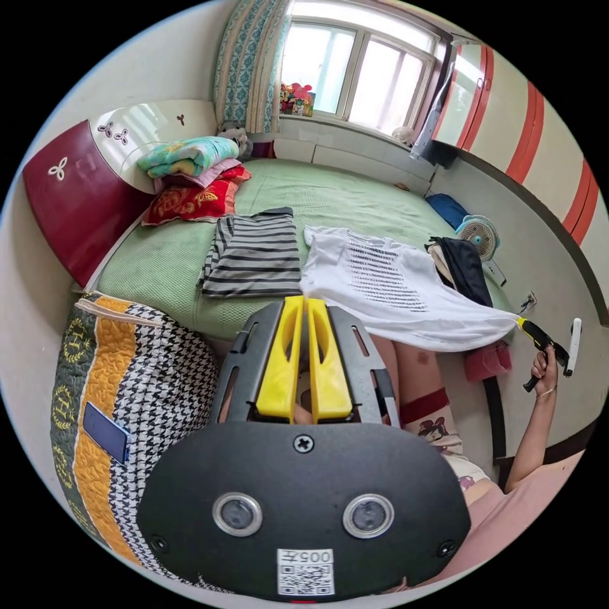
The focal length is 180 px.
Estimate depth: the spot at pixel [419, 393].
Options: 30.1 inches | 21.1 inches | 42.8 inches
21.1 inches

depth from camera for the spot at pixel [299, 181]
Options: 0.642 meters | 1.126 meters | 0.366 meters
1.126 meters

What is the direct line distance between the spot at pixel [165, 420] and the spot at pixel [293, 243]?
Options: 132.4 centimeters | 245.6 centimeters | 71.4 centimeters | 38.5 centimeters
71.4 centimeters

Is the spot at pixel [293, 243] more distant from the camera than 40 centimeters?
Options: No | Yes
Yes

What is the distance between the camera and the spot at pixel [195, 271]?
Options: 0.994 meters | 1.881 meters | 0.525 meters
0.525 meters

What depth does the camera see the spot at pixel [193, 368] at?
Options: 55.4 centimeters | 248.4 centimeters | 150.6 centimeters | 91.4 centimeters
55.4 centimeters

